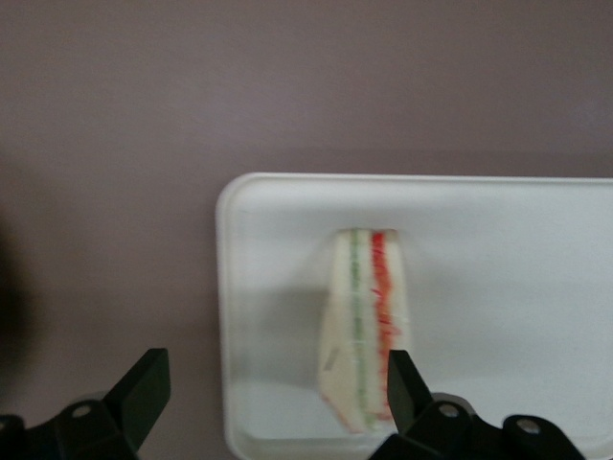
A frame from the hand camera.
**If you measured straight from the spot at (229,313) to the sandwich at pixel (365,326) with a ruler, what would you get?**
12.2 centimetres.

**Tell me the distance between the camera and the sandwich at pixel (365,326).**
26.7 centimetres.

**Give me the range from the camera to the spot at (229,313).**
32.1 centimetres.

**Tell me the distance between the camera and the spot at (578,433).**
35.5 centimetres.

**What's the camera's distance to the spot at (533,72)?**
29.0 centimetres.

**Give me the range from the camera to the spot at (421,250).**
31.5 centimetres.

